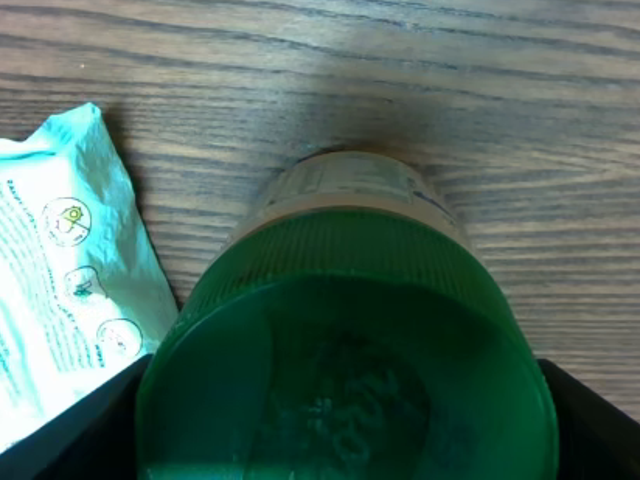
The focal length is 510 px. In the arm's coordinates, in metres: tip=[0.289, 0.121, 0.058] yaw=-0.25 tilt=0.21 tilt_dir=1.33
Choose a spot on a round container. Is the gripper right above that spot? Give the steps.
Round container: at (345, 368)
Where the gripper would land: (351, 383)
Gap right in the picture ≈ -0.001 m
Gap up in the picture ≈ 0.014 m
Picture right, in the arm's axes = (cos(yaw), sin(yaw)) = (cos(-0.25), sin(-0.25)) = (0.969, -0.247)
Picture up, in the arm's axes = (-sin(yaw), cos(yaw)) = (0.247, 0.969)
Move = gap right * picture right + gap up * picture up = -0.001 * (0.969, -0.247) + 0.014 * (0.247, 0.969) = (0.002, 0.014) m
New position = tip + move = (0.289, 0.121) + (0.002, 0.014) = (0.291, 0.135) m
Length of the move = sqrt(0.002^2 + 0.014^2) = 0.014 m
Lined up (within 0.02 m)? 0.014 < 0.02, so yes
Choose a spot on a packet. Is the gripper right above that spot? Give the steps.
Packet: at (3, 222)
Where the gripper would land: (351, 383)
Gap right in the picture ≈ -0.093 m
Gap up in the picture ≈ 0.019 m
Picture right, in the arm's axes = (cos(yaw), sin(yaw)) = (cos(-0.25), sin(-0.25)) = (0.969, -0.247)
Picture up, in the arm's axes = (-sin(yaw), cos(yaw)) = (0.247, 0.969)
Move = gap right * picture right + gap up * picture up = -0.093 * (0.969, -0.247) + 0.019 * (0.247, 0.969) = (-0.085, 0.041) m
New position = tip + move = (0.289, 0.121) + (-0.085, 0.041) = (0.204, 0.162) m
Length of the move = sqrt((-0.085)^2 + 0.041^2) = 0.094 m
Lined up (within 0.02 m)? 0.094 >= 0.02, so no
